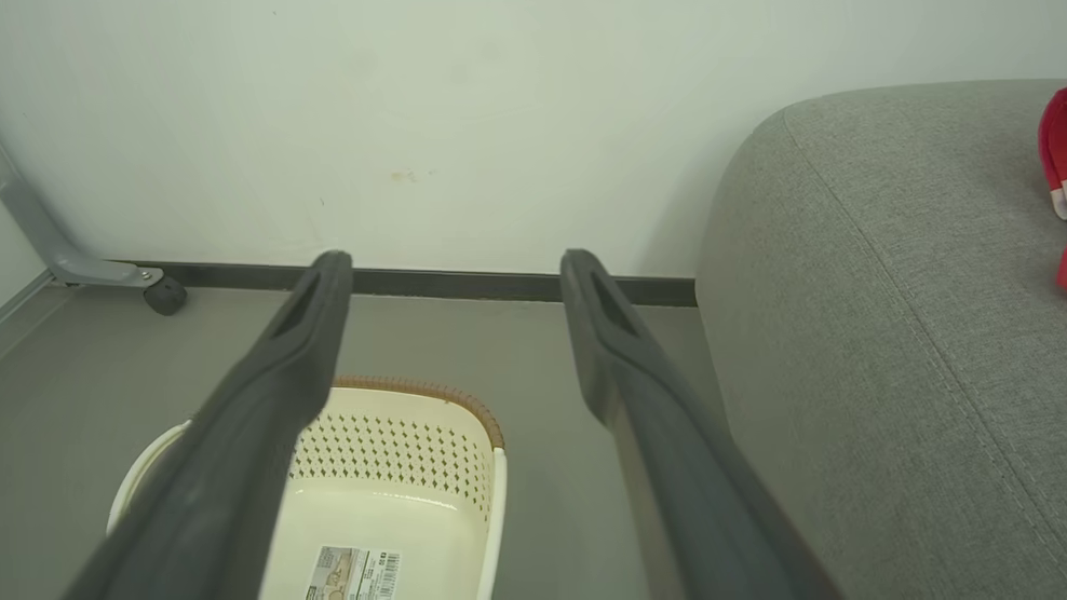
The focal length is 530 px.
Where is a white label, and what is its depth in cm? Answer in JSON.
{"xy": [353, 571], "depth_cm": 51.3}
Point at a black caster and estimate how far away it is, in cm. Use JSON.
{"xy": [166, 296], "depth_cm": 84.3}
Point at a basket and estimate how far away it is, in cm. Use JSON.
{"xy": [392, 506], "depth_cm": 56.0}
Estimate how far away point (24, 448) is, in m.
0.68
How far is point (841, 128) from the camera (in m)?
0.41
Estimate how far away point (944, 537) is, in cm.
20.9
